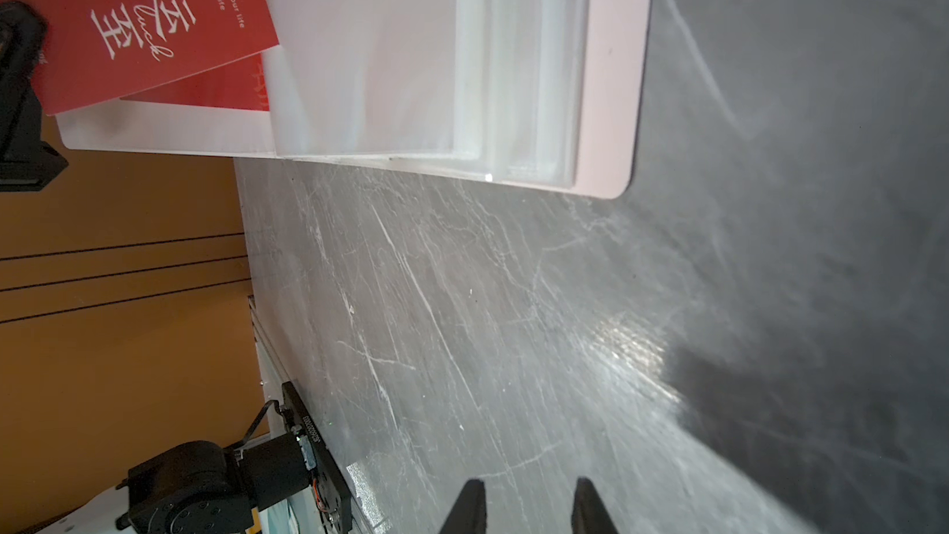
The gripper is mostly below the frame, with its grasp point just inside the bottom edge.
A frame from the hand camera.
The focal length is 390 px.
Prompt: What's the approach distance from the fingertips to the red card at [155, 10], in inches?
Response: 7.1 in ahead.

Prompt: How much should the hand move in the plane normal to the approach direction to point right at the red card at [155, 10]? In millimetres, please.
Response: Shift 200 mm to the left and 115 mm up.

